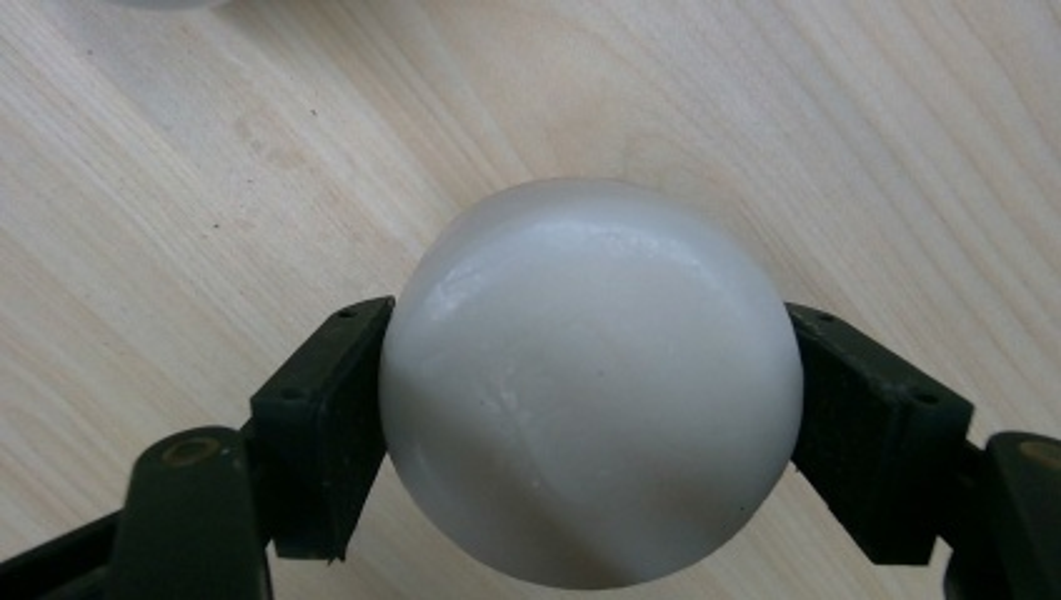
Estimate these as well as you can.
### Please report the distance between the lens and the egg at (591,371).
roughly 7.4 centimeters

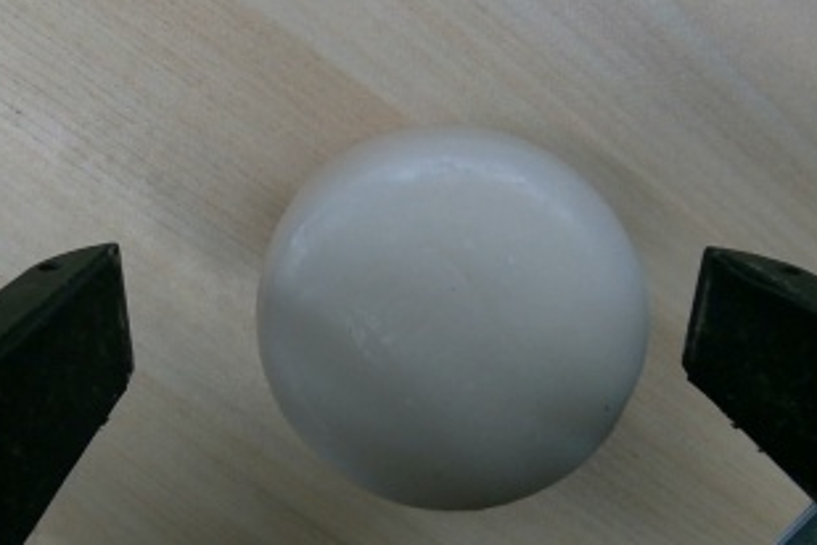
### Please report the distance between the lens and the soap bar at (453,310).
roughly 9.2 centimeters

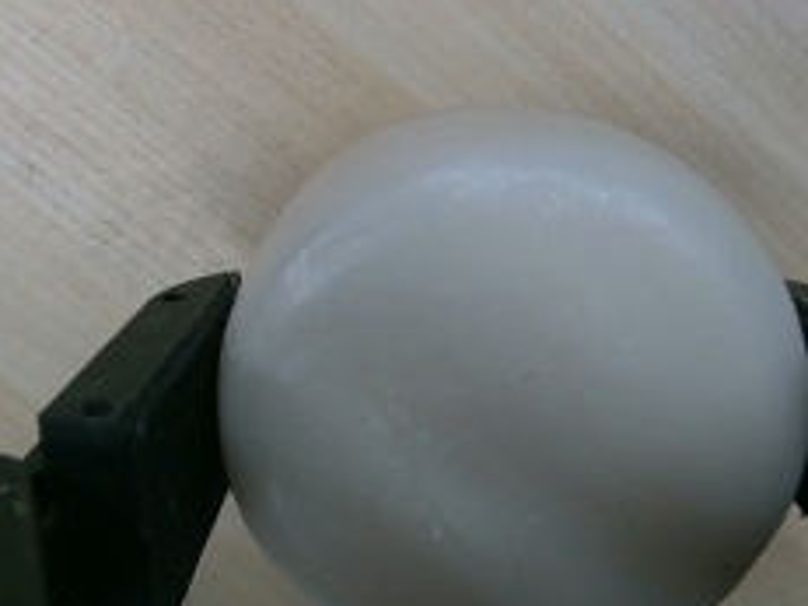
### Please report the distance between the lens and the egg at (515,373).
roughly 7.4 centimeters

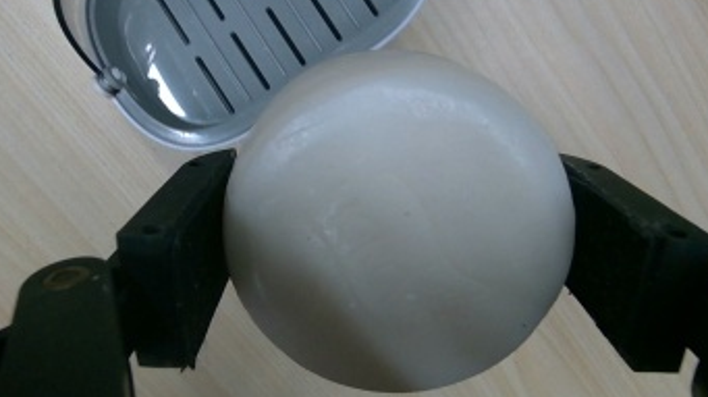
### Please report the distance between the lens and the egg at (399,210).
roughly 7.5 centimeters

